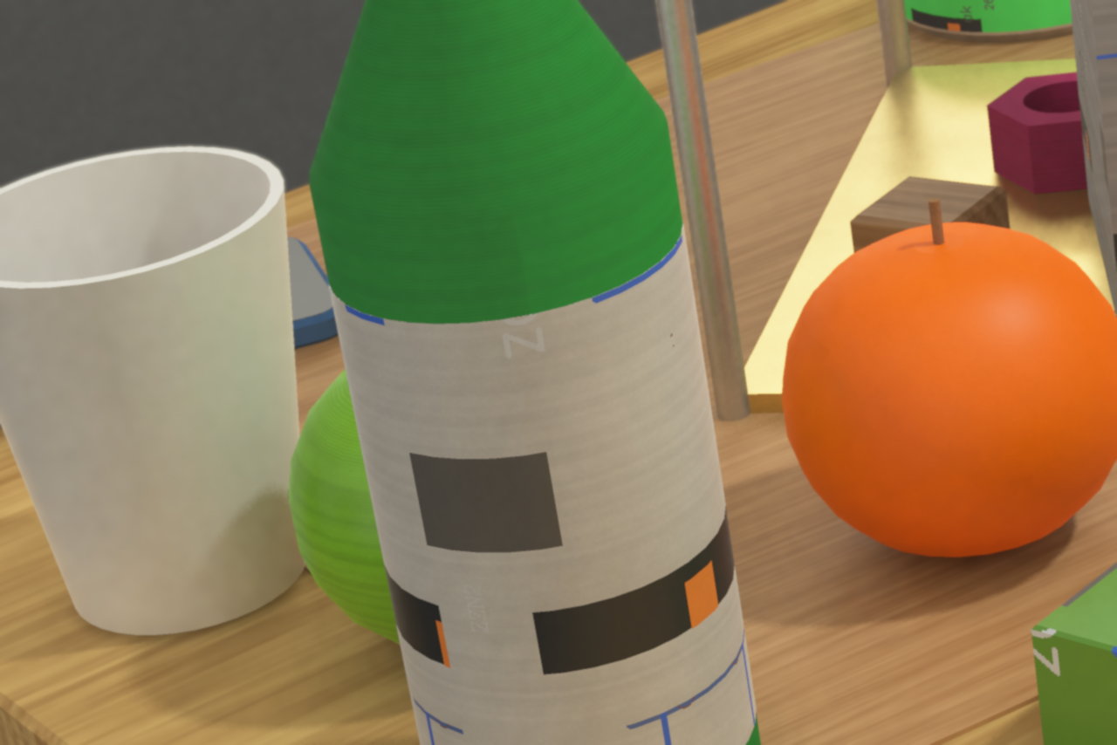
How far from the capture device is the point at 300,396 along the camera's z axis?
2.899ft

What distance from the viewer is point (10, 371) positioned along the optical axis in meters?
0.744

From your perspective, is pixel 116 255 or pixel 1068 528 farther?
pixel 116 255

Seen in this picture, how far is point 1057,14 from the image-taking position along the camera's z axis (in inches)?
40.87

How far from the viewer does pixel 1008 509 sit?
0.716 m

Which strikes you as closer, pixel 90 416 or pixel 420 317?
pixel 420 317

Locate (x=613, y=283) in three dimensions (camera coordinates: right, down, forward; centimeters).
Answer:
(1.0, -1.6, 60.4)

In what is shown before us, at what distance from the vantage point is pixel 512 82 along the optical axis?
59.3 centimetres

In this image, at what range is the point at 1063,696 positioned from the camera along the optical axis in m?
0.658

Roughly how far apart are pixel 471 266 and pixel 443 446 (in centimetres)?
3.8

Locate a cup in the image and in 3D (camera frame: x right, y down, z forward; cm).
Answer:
(154, 381), at (-9.0, 0.2, 73.7)

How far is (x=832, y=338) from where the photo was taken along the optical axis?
721 millimetres

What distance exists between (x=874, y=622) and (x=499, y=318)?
0.163 metres

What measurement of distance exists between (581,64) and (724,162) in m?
0.393

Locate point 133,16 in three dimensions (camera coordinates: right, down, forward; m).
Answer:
(-0.470, -0.395, 3.686)

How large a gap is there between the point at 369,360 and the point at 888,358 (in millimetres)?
141

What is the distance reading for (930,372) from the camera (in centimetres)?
70.6
